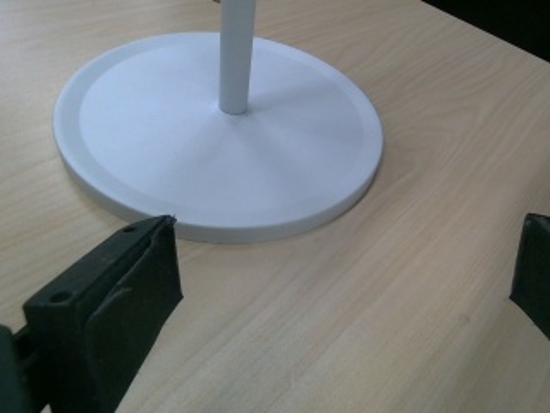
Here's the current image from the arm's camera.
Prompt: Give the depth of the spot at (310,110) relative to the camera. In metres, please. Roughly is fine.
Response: approx. 0.27 metres

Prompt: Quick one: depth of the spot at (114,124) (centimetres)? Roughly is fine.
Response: approx. 23 centimetres

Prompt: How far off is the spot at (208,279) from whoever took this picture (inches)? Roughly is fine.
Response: approx. 7 inches

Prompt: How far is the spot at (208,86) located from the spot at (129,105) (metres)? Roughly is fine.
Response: approx. 0.05 metres

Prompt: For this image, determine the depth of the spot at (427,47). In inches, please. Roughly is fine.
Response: approx. 15 inches

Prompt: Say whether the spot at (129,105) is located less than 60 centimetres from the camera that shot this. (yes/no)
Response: yes

